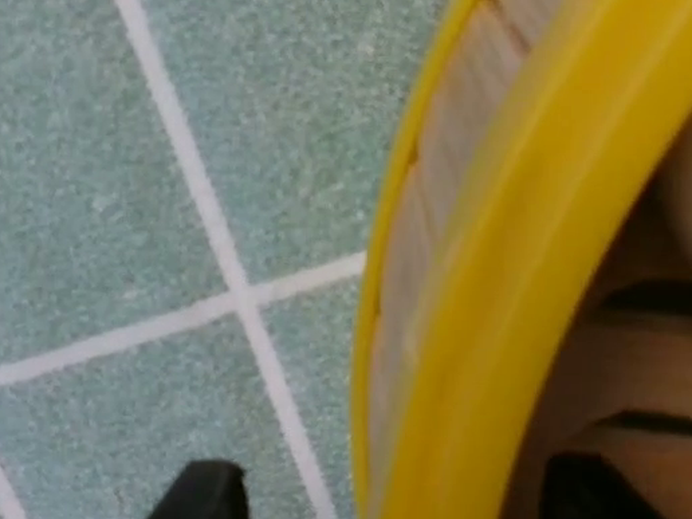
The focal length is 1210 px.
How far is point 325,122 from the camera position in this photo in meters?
0.14

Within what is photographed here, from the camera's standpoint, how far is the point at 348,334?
0.504 feet

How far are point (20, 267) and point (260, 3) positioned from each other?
0.04 meters

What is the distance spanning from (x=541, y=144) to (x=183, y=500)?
47 mm

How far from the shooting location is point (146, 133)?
144mm

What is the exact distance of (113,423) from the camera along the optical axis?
15.7 cm

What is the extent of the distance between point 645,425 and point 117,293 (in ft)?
0.21

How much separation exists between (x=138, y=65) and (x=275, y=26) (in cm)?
1.7

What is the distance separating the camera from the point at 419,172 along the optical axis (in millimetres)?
123

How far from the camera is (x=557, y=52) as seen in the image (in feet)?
0.26

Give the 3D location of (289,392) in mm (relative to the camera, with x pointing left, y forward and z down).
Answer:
(7, 157, 17)

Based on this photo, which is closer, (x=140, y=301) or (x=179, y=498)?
(x=179, y=498)

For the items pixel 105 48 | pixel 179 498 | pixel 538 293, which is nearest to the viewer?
pixel 538 293

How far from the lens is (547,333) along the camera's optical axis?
82 mm

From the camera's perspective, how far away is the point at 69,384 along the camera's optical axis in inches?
6.12

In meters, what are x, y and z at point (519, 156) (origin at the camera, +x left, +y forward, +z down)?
(-0.012, 0.081, -0.007)

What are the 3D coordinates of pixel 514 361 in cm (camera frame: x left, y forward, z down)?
(-1.1, 8.2, 0.7)

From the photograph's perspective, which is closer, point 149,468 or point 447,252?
point 447,252

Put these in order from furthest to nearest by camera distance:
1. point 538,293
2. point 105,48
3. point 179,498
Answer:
point 105,48, point 179,498, point 538,293

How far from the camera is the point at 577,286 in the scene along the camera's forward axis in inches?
3.16

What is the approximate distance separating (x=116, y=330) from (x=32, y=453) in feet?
0.07

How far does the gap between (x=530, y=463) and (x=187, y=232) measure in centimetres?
5.0

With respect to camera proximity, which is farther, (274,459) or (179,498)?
(274,459)
